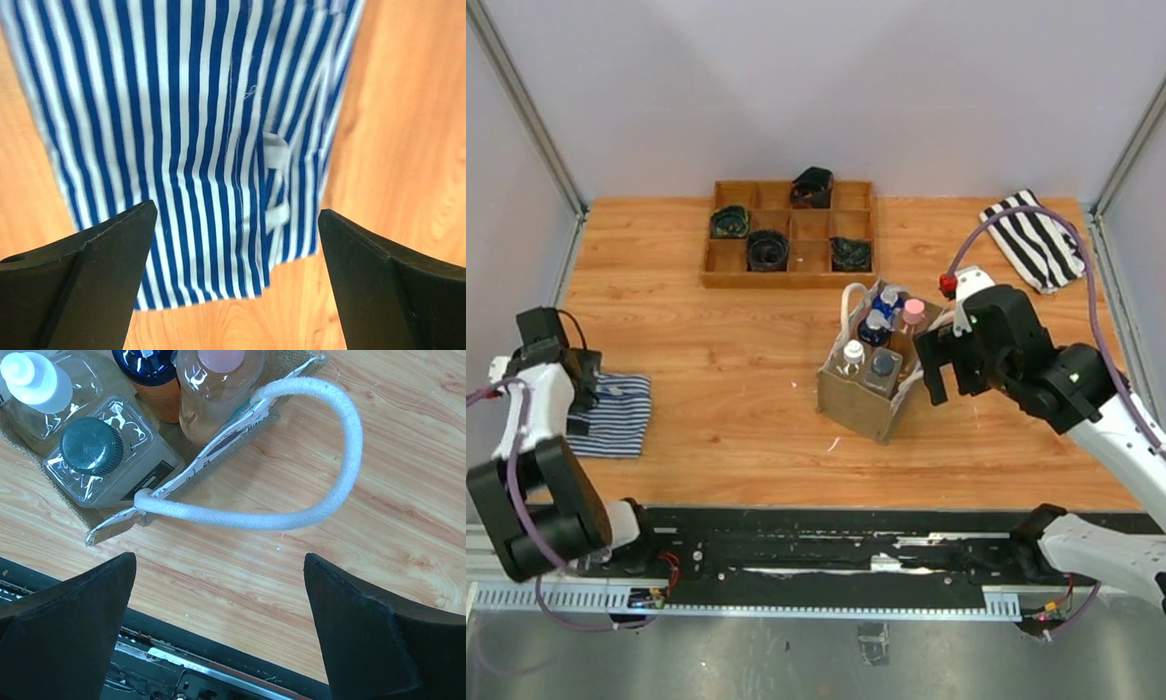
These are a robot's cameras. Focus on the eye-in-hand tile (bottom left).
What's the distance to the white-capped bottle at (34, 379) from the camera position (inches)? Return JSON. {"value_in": 6.3}
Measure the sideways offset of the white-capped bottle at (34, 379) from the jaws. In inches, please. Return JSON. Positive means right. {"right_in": -4.1}
